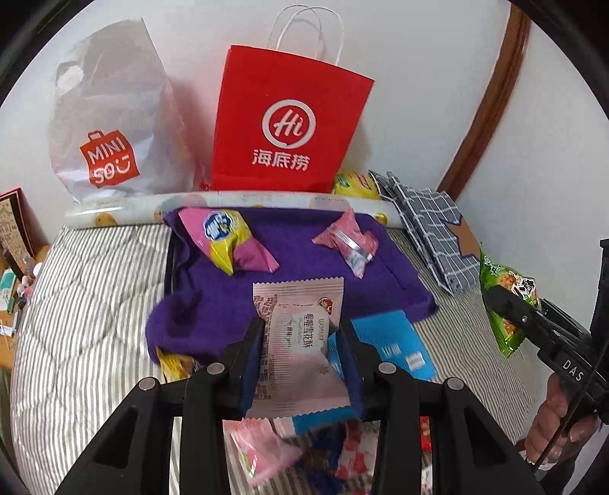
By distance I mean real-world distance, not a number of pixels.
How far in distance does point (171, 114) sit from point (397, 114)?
48.0 cm

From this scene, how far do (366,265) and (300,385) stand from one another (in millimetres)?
276

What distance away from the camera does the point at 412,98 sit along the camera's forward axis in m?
0.405

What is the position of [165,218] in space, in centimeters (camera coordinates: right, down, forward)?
(-17.9, -6.1, 26.9)

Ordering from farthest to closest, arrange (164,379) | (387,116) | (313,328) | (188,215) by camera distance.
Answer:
(387,116)
(188,215)
(164,379)
(313,328)

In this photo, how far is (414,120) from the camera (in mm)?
455

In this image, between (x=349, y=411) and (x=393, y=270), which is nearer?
(x=349, y=411)

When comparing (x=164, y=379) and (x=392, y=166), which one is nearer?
(x=164, y=379)

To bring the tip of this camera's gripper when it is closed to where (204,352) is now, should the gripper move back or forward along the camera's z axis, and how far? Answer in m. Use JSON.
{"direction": "forward", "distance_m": 0.050}

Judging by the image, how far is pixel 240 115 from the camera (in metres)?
0.289

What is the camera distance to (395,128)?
0.469 meters

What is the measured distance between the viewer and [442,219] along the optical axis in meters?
0.512

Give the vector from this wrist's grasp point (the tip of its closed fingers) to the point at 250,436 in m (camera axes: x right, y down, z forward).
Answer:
(-0.038, 0.097, 0.011)

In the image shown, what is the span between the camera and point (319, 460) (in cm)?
14.7

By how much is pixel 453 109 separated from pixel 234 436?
0.784m

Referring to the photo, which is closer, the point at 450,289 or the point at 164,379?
the point at 164,379

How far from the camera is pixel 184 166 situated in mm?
319

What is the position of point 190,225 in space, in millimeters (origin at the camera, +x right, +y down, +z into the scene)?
(-131, -46, 254)

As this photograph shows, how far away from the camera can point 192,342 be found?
0.177 m

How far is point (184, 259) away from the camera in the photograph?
25.7cm

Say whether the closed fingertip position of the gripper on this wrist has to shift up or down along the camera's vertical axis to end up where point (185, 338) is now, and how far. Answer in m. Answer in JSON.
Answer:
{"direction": "down", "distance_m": 0.029}

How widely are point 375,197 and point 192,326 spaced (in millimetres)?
450

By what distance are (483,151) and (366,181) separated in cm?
43.1

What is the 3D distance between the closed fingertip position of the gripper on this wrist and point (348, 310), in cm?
17.2

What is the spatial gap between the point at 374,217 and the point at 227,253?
302mm

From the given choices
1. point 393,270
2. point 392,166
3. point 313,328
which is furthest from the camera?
point 392,166

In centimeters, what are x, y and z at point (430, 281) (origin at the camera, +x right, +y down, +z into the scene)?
(24.2, 3.2, 38.7)
